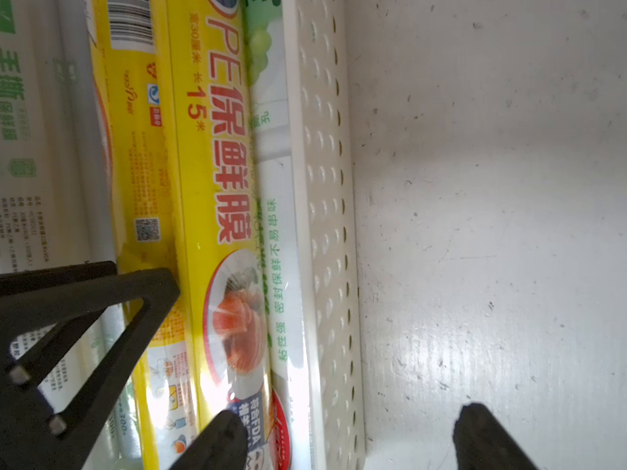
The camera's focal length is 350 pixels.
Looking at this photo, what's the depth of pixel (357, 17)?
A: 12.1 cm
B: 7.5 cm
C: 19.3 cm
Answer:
C
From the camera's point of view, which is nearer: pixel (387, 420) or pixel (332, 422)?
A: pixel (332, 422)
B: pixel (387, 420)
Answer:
A
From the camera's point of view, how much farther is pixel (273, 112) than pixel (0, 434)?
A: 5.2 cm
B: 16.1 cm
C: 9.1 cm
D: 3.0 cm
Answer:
A
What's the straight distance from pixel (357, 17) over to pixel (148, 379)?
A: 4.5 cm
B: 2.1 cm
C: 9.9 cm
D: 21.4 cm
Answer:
D
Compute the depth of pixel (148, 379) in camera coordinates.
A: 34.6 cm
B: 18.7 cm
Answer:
B
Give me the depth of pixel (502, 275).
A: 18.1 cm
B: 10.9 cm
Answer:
A
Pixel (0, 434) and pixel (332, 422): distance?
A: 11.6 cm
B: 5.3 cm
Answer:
A
